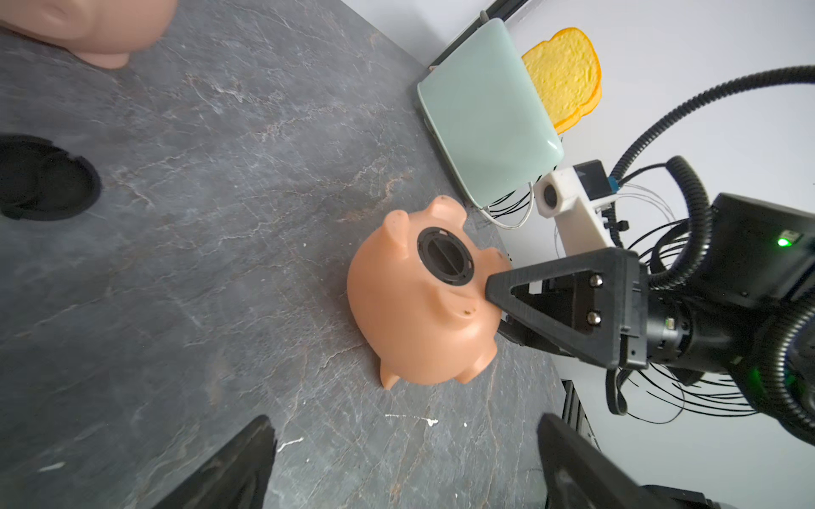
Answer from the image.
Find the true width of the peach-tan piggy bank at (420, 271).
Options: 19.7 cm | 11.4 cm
11.4 cm

